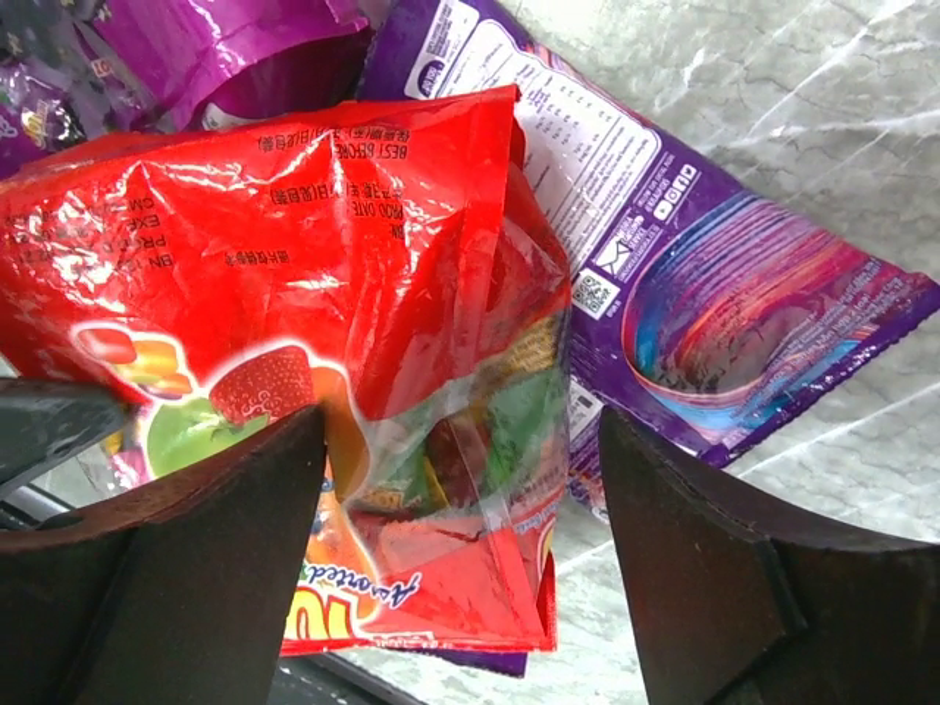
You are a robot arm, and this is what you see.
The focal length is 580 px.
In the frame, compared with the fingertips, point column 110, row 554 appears lower.
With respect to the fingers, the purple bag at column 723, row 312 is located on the right.
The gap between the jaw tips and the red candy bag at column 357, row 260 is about 2 inches.
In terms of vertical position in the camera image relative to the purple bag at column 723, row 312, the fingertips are further down.
